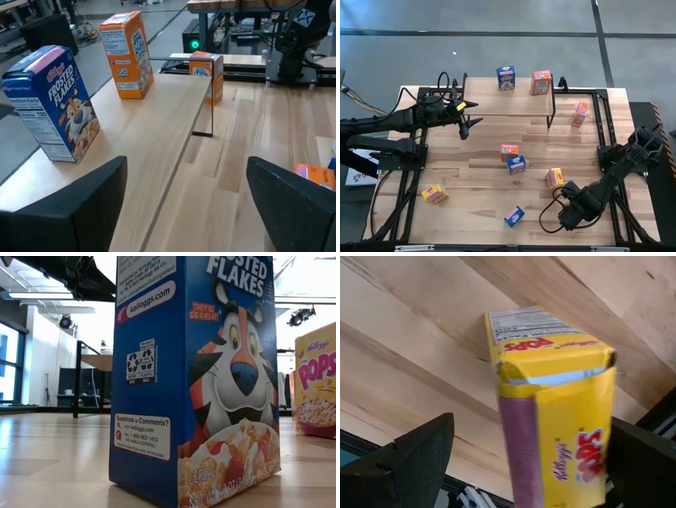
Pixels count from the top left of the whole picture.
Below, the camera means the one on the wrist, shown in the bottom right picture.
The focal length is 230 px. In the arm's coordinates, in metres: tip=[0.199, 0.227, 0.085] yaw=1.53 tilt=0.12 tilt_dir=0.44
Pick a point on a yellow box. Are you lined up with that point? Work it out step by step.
Yellow box: pixel (556, 396)
Where the gripper would land: (525, 421)
Offset right in the picture ≈ 0.004 m
Offset up in the picture ≈ 0.030 m
Picture right, in the arm's axes = (cos(yaw), sin(yaw)) = (cos(1.53), sin(1.53)) = (0.041, 0.999)
Picture up, in the arm's axes = (-sin(yaw), cos(yaw)) = (-0.999, 0.041)
Move = offset right * picture right + offset up * picture up = 0.004 * (0.041, 0.999) + 0.030 * (-0.999, 0.041) = (-0.030, 0.005) m
Target = tip + move = (0.199, 0.227) + (-0.030, 0.005) = (0.169, 0.232) m
Length of the move = sqrt((-0.030)^2 + 0.005^2) = 0.030 m
Lined up (within 0.02 m)? 0.030 >= 0.02, so no
